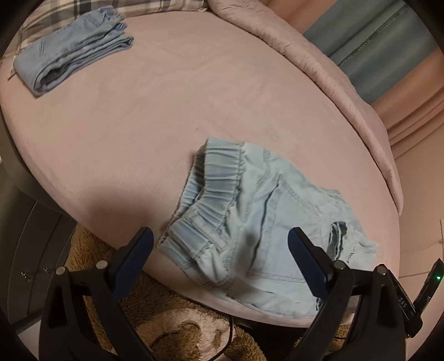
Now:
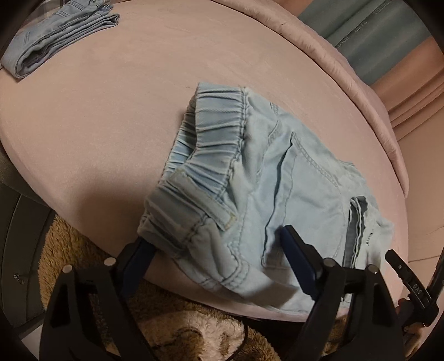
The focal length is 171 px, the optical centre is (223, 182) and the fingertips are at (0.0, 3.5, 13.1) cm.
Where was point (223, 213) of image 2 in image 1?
[220, 241]
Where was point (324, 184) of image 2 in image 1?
[305, 214]
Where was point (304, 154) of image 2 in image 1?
[289, 190]
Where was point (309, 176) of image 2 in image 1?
[291, 208]
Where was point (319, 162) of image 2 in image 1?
[303, 195]
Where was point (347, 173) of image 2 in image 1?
[331, 200]
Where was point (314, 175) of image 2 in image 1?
[296, 207]
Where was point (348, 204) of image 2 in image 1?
[328, 228]
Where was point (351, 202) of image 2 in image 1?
[332, 226]
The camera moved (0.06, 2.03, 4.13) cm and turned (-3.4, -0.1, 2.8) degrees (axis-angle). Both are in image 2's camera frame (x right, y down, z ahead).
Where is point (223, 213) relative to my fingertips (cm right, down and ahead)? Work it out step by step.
In image 1: (220, 241)
Lens distortion: too large to triangulate
Depth by eye ≈ 7.8 cm
Right of the camera = (x − centre x) × depth / focal length = (223 − 223) × 7.8 / 171 = 0.0 cm
Down from the camera = (y − centre y) × depth / focal length = (213 − 182) × 7.8 / 171 = 1.4 cm
Offset = (right, down, depth) − fingertips = (0.0, 1.4, 7.8) − (0.0, 3.5, 13.1) = (0.0, -2.1, -5.3) cm
Between the fingers? no
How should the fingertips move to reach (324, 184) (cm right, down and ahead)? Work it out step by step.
In image 1: (305, 214)
Lens distortion: too large to triangulate
Depth by eye ≈ 14.8 cm
Right of the camera ≈ 10.0 cm
Down from the camera ≈ 0.2 cm
Offset = (right, down, depth) − fingertips = (10.0, 0.2, 14.8) − (0.0, 3.5, 13.1) = (10.0, -3.3, 1.7) cm
Between the fingers? no
